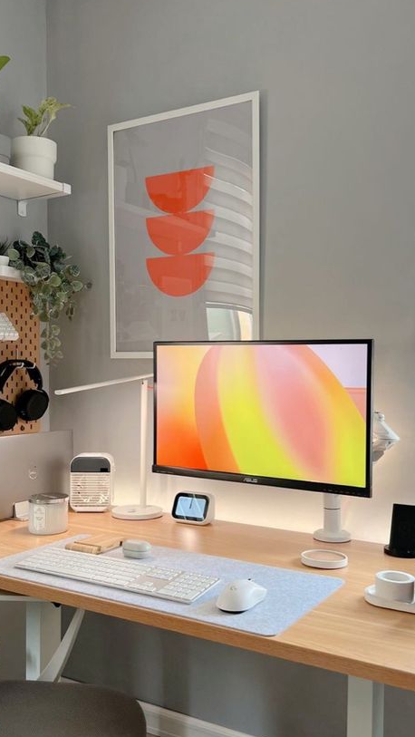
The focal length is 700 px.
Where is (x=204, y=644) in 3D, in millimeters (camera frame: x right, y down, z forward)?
(-10, 836, 2114)

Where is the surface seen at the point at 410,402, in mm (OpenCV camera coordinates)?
(452, 77, 1579)

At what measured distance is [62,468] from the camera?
2127mm

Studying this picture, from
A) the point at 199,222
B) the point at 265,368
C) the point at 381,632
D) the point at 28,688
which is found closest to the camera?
the point at 381,632

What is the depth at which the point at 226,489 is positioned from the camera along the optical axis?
2.05 metres

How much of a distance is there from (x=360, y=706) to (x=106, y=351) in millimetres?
1468

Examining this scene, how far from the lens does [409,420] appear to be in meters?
1.48

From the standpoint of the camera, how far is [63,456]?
2.13 m

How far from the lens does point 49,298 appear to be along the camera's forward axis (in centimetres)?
221

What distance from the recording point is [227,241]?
6.68ft

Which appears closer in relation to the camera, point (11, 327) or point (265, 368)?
point (265, 368)

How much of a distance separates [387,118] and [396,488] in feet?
3.01

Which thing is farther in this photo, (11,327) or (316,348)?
(11,327)

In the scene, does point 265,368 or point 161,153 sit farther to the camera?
point 161,153

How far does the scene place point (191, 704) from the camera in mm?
2131

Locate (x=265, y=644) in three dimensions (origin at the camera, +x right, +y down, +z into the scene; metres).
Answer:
(0.09, 0.45, 1.15)

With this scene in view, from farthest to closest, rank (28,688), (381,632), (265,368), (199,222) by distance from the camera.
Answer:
(199,222) → (265,368) → (28,688) → (381,632)

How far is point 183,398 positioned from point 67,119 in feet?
3.71

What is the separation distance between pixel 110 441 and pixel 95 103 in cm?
112

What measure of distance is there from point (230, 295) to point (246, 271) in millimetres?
85

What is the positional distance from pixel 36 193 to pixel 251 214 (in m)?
0.73

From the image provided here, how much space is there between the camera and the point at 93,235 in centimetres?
234

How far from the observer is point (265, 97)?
6.50 feet
